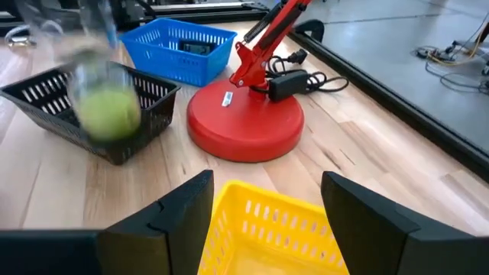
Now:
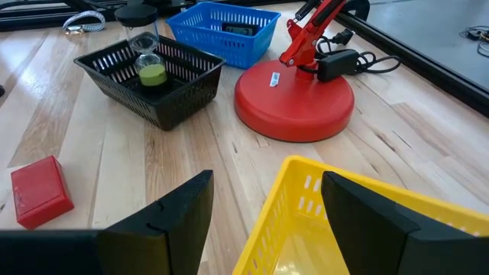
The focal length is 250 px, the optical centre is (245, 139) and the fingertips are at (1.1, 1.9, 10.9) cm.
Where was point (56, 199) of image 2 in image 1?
out of view
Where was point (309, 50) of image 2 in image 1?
[259, 71]
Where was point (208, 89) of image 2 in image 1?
[163, 116]
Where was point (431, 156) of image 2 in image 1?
[372, 173]
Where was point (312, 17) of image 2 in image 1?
[260, 40]
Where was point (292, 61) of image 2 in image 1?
[241, 82]
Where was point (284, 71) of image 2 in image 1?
[237, 91]
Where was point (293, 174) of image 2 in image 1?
[231, 199]
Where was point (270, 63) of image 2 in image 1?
[223, 83]
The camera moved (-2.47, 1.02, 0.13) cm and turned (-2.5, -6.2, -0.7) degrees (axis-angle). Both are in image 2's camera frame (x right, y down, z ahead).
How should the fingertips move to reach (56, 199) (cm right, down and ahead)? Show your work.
In image 1: out of view, so can't triangulate
Estimated depth ≈ 20.5 cm
Right of the camera ≈ -15.7 cm
Down from the camera ≈ 5.0 cm
From the fingertips = (right, down, depth) - fingertips = (-15.7, 5.0, 20.5) - (1.1, 1.9, 10.9) = (-16.8, 3.1, 9.6) cm
Between the fingers? no
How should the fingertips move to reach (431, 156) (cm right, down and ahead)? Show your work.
In image 1: (372, 173)
Lens distortion: small
Without the rotation = (372, 173) rotated by (2.5, 6.2, 0.7) degrees = (407, 166)
Disparity in x = 407 - 431 = -24 px
Pixels from centre = 407 - 245 = 162 px
Depth = (focal length · move right - pixels from centre · move ahead) / disparity = (250 · (-2.47) - 162 · 0.13) / (-24) = (-617.5 - 21.06) / (-24) = -638.56 / (-24) = 26.6 cm
Right of the camera ≈ 20.1 cm
Down from the camera ≈ 1.9 cm
From the fingertips = (right, down, depth) - fingertips = (20.1, 1.9, 26.6) - (1.1, 1.9, 10.9) = (19.0, 0.0, 15.7) cm
Between the fingers? no
